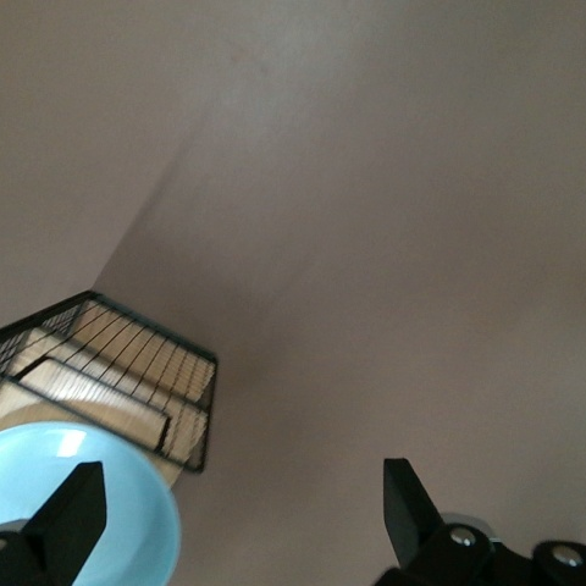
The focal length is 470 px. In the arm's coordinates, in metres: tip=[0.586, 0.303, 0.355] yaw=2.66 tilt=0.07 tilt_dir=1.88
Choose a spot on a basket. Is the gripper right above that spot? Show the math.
Basket: pixel (86, 360)
Spot straight below the gripper: (246, 295)
Offset right in the picture ~ -0.126 m
Offset up in the picture ~ -0.024 m
Picture right, in the arm's axes = (cos(yaw), sin(yaw)) = (cos(2.66), sin(2.66)) = (-0.886, 0.463)
Picture up, in the arm's axes = (-sin(yaw), cos(yaw)) = (-0.463, -0.886)
Move = offset right * picture right + offset up * picture up = -0.126 * (-0.886, 0.463) + (-0.024) * (-0.463, -0.886) = (0.123, -0.037) m
Target = tip + move = (0.586, 0.303) + (0.123, -0.037) = (0.709, 0.266) m
Distance to move = sqrt(0.123**2 + (-0.037)**2) = 0.128 m
Lined up (within 0.02 m)? 0.128 >= 0.02, so no
